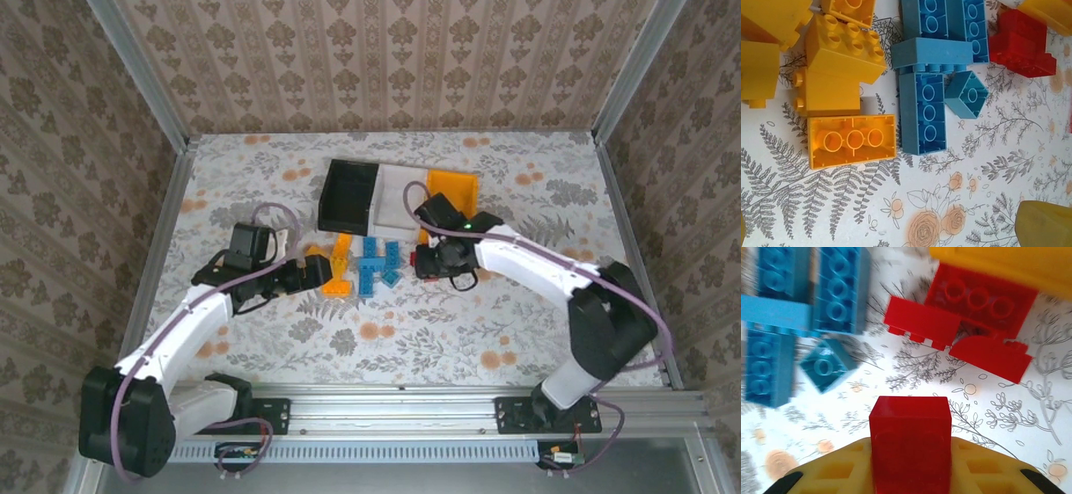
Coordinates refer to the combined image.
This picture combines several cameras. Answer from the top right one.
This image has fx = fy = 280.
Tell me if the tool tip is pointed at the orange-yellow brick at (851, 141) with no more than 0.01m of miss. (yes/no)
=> No.
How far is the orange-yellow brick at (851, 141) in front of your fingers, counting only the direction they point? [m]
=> 0.089m from the fingertips.
